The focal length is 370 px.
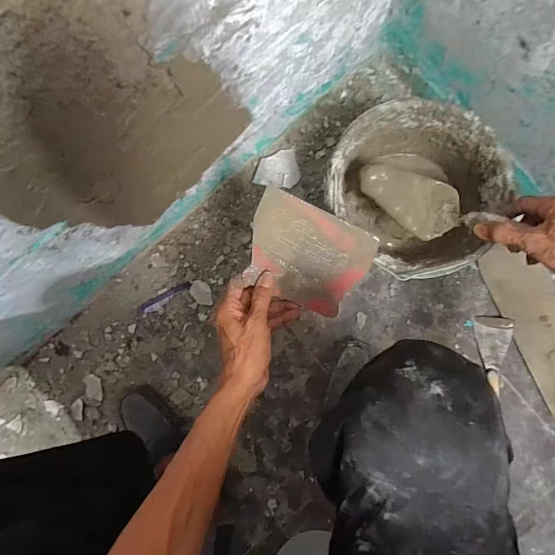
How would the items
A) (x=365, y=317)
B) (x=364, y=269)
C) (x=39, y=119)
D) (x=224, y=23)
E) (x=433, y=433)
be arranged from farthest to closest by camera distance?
(x=365, y=317) > (x=364, y=269) > (x=224, y=23) > (x=39, y=119) > (x=433, y=433)

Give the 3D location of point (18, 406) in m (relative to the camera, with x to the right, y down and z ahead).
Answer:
(-0.533, 0.267, 0.758)

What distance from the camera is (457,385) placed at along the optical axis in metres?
0.25

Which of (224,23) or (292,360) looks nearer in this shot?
(224,23)

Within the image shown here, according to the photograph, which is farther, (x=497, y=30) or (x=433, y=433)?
(x=497, y=30)

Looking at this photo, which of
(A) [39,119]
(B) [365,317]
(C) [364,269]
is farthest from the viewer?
(B) [365,317]

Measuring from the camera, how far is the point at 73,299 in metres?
0.70

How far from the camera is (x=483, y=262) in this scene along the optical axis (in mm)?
701

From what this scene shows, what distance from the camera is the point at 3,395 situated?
75.6 centimetres

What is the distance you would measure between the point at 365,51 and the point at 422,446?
738 millimetres

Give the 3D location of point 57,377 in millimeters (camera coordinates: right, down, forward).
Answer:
(-450, 205, 751)

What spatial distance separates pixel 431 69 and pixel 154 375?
2.579ft

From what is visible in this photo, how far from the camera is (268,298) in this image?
46.8cm

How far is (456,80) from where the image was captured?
2.109 feet

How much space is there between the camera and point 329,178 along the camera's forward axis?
57.1cm

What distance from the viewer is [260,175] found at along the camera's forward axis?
29.47 inches

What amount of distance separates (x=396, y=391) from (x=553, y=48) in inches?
20.20

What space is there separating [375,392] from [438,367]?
49 millimetres

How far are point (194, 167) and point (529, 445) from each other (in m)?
0.78

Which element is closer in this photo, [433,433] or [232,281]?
[433,433]

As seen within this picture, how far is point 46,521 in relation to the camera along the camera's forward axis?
492 mm

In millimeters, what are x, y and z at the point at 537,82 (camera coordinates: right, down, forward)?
(370, -278, 523)

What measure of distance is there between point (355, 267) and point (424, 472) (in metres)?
0.31
